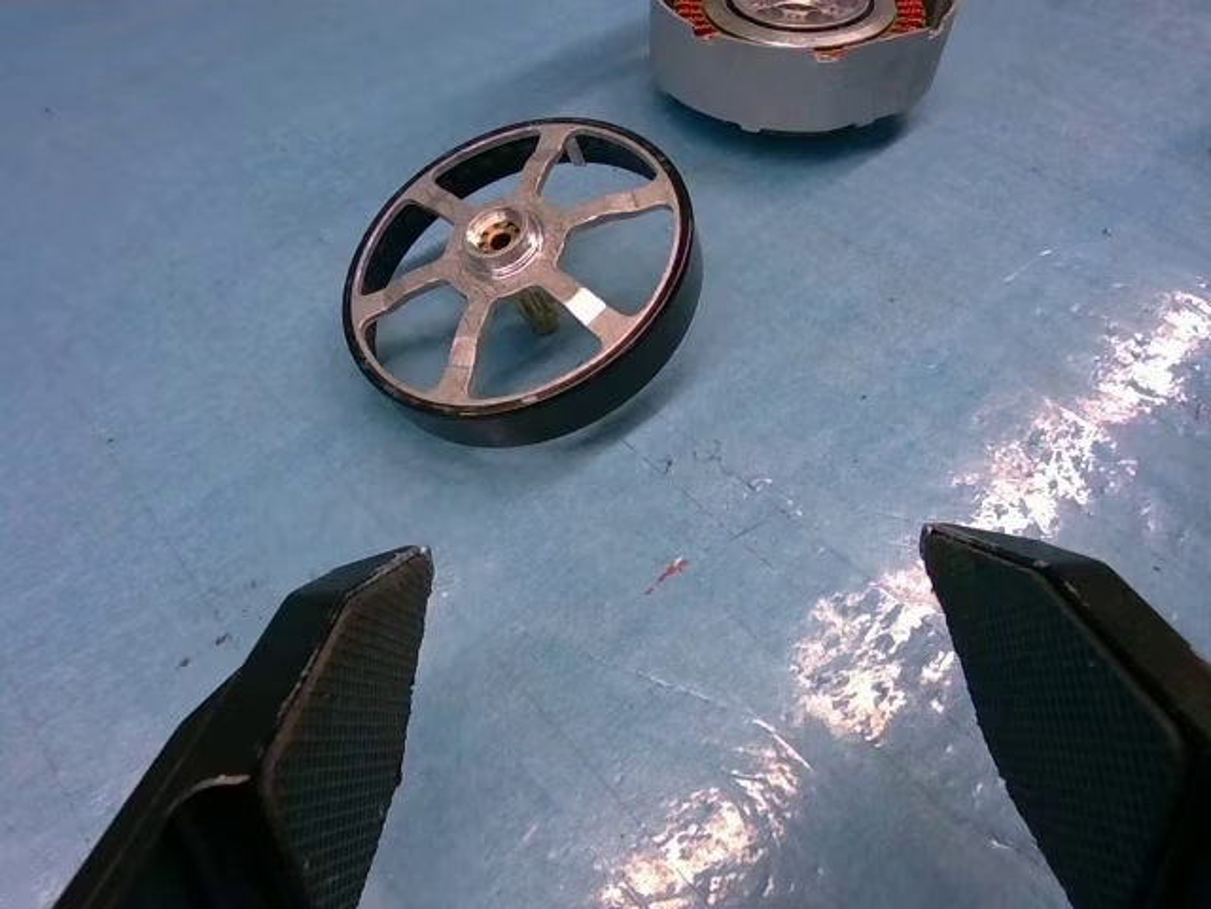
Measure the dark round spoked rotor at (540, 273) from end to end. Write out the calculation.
Real size: about 7.5 cm
Edges: (375, 384), (681, 180)
Apparent size = sqrt((681 - 375)^2 + (384 - 180)^2) = 368 px
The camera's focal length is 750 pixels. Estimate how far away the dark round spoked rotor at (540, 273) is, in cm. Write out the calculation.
Distance = focal length * real size / apparent size = 750 * 7.5 / 368 = 15.3 cm
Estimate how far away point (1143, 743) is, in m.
0.062
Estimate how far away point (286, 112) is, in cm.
22.9
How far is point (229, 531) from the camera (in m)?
0.145
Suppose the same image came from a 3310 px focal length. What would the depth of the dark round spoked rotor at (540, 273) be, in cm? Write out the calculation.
Distance = focal length * real size / apparent size = 3310 * 7.5 / 368 = 67.5 cm
